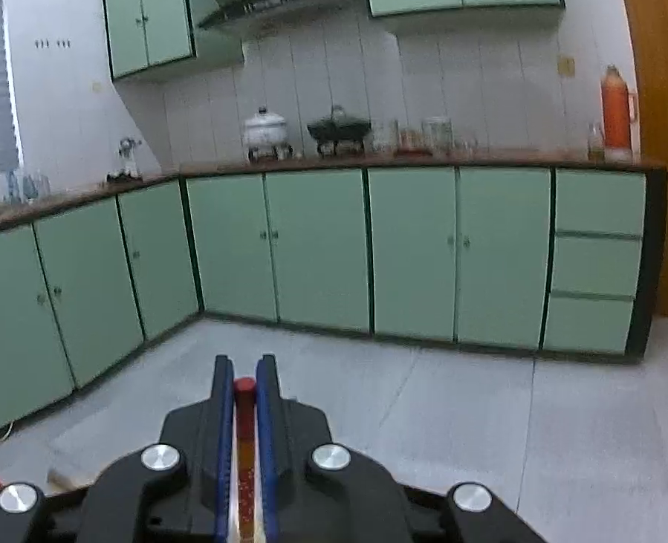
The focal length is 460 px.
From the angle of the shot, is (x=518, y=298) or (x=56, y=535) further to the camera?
(x=518, y=298)

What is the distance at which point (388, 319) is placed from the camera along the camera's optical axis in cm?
194.8

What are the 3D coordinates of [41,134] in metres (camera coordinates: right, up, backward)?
(-1.445, 0.698, -1.873)

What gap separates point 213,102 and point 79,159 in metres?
0.881

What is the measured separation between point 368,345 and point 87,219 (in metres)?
1.305

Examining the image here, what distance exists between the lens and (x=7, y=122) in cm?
168.3

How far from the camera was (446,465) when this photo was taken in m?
1.240

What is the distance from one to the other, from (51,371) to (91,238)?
22.08 inches

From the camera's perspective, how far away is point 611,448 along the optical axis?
117.1cm

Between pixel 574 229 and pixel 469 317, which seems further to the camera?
pixel 469 317

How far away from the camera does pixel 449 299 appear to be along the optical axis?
5.928 feet

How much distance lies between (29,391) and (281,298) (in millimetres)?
1197

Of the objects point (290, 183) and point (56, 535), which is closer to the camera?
point (56, 535)

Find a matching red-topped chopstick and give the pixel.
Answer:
(247, 538)

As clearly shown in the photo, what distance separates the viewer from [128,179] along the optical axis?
1.953m

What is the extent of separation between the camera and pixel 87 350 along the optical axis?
64.14 inches

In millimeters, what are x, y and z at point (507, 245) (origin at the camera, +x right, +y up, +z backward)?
(662, 92, -1637)

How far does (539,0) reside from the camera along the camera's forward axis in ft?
4.466
